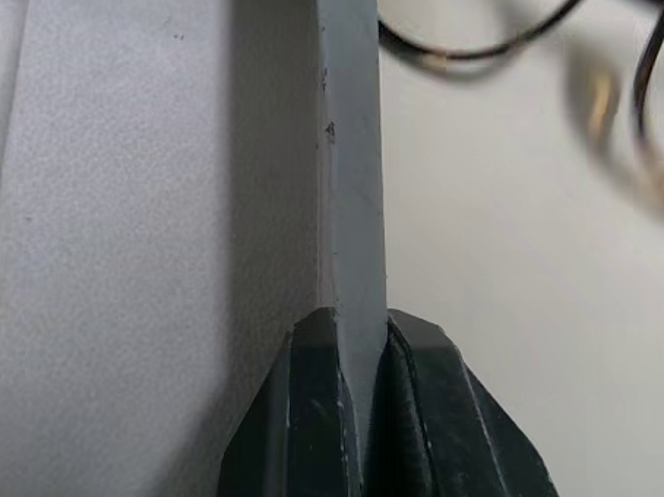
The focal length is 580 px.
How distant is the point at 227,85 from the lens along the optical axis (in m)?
0.124

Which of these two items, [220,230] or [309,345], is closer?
[309,345]

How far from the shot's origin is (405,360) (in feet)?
0.240

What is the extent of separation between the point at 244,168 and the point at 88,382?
51mm

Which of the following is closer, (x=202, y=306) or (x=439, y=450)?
(x=439, y=450)

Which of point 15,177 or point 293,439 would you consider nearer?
point 293,439

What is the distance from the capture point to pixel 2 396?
0.087 meters

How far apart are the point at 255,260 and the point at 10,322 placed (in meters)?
0.044

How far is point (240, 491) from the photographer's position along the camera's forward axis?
2.32 inches

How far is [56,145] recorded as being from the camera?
0.356 feet

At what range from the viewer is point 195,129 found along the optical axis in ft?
0.384

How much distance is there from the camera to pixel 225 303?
0.342ft

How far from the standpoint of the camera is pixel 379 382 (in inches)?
2.97

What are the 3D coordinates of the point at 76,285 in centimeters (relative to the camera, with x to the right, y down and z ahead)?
(-4.4, 0.6, 9.8)

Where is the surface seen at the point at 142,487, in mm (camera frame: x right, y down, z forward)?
(-29, 37, 86)

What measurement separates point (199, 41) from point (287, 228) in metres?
0.048

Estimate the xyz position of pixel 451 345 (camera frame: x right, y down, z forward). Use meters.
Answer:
(0.016, 0.013, 0.076)

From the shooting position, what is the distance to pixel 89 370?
9.2 centimetres

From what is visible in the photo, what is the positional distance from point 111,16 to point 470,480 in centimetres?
11.8

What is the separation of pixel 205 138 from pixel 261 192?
16mm

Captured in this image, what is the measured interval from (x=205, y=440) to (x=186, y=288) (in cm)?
2.7
